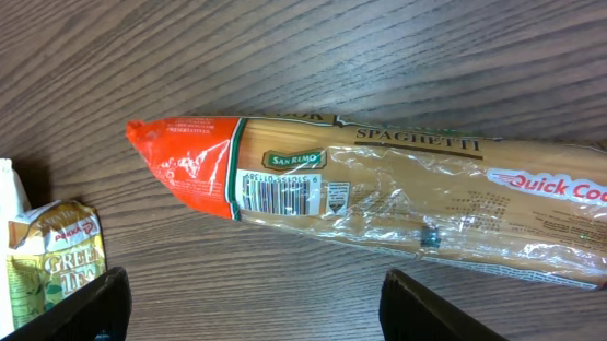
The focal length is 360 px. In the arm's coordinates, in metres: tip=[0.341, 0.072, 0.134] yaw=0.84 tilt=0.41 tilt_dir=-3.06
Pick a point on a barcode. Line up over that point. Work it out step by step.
Barcode: at (280, 192)
Where the gripper would land: (307, 201)
Error right in the image ≈ -0.014 m
Error up in the image ≈ 0.004 m
Image right, in the arm's axes = (cos(yaw), sin(yaw)) = (cos(0.84), sin(0.84)) = (0.667, 0.745)
Image up, in the arm's axes = (-sin(yaw), cos(yaw)) = (-0.745, 0.667)
Move = error right × image right + error up × image up = -0.014 × (0.667, 0.745) + 0.004 × (-0.745, 0.667) = (-0.012, -0.008) m
Target = tip + move = (0.341, 0.072) + (-0.012, -0.008) = (0.329, 0.064) m
Length of the move = √((-0.012)² + (-0.008)²) = 0.014 m
Lined up to begin with (within 0.02 m)? 0.014 < 0.02, so yes
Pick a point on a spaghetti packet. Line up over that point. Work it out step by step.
Spaghetti packet: at (376, 204)
Where the gripper would land: (307, 201)
Error right in the image ≈ 0.033 m
Error up in the image ≈ 0.000 m
Image right, in the arm's axes = (cos(yaw), sin(yaw)) = (cos(0.84), sin(0.84)) = (0.667, 0.745)
Image up, in the arm's axes = (-sin(yaw), cos(yaw)) = (-0.745, 0.667)
Move = error right × image right + error up × image up = 0.033 × (0.667, 0.745) + 0.000 × (-0.745, 0.667) = (0.022, 0.025) m
Target = tip + move = (0.341, 0.072) + (0.022, 0.025) = (0.363, 0.097) m
Length of the move = √(0.022² + 0.025²) = 0.033 m
Lined up to begin with (within 0.02 m)? 0.033 ≥ 0.02, so no
